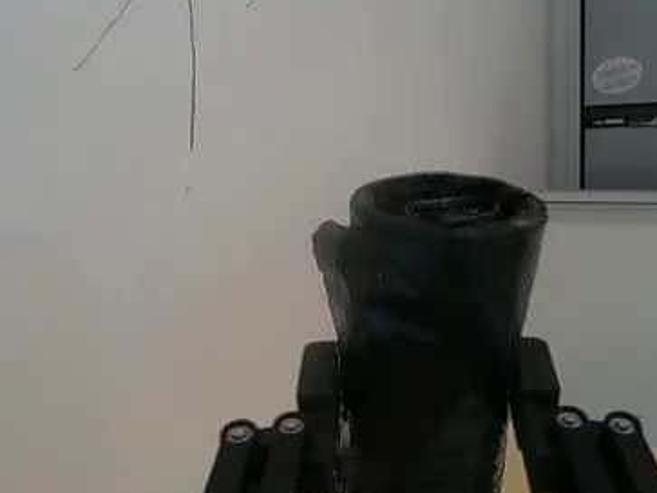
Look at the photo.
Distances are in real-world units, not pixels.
Distance of the spot at pixel (527, 154) relative to the spot at pixel (31, 252)?
around 79.1 cm

What's the distance from my viewpoint to the spot at pixel (527, 154)?
around 98.5 cm

Distance to the spot at pixel (614, 53) exceeds distance to the spot at pixel (31, 252) by how much?
around 72.4 cm

